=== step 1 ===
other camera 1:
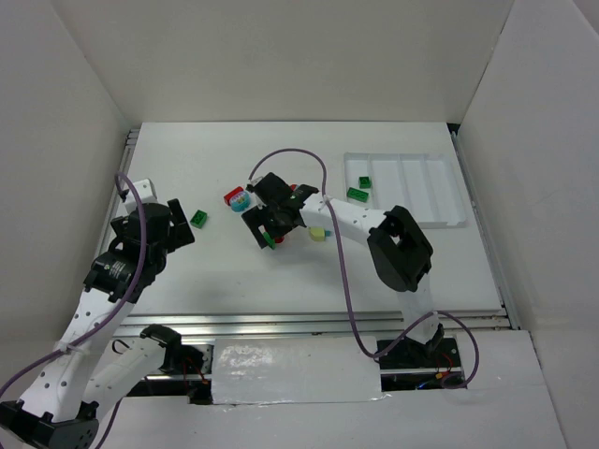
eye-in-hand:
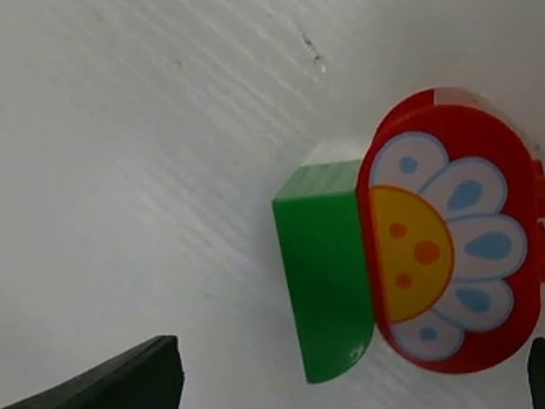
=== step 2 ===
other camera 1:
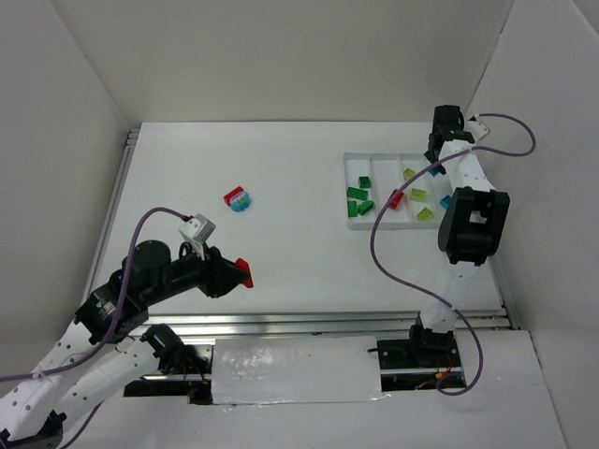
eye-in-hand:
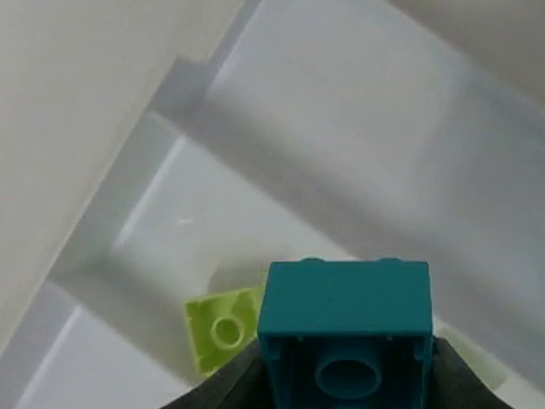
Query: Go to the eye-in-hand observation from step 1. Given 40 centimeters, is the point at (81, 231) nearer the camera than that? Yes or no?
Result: Yes.
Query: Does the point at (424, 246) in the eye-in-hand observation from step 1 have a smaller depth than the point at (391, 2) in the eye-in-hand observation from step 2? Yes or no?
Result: Yes.
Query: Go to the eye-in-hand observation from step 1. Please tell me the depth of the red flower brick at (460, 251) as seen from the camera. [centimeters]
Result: 13.6 centimeters.
